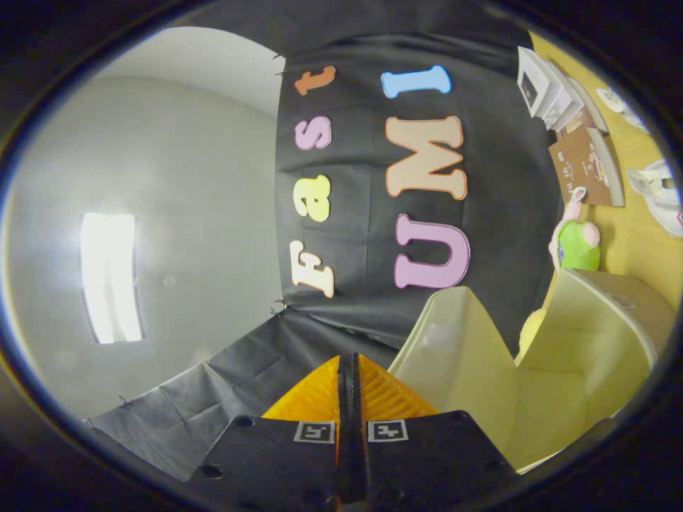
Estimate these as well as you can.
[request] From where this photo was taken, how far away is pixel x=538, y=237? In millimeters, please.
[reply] About 560 mm.
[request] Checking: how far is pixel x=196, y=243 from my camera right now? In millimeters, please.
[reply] About 904 mm.
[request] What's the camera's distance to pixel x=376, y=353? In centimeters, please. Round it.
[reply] About 86 cm.
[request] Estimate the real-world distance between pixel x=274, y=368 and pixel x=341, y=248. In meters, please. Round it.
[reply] About 0.66 m.
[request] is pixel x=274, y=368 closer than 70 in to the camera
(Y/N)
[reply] Y.
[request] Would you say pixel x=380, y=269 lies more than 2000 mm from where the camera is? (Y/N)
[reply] N.
